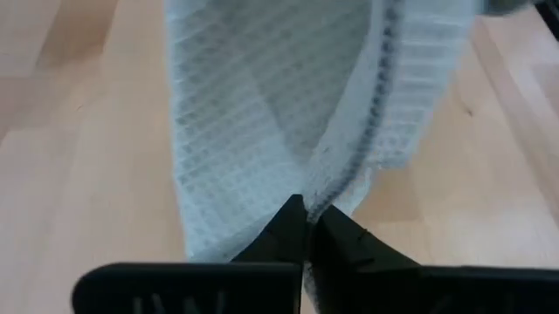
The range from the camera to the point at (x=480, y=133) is 0.221 m.
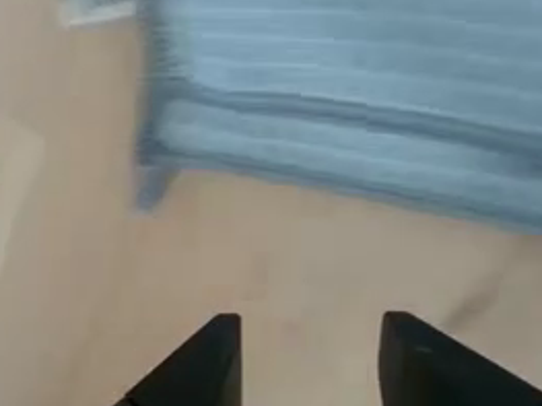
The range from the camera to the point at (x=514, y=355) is 0.183 m.
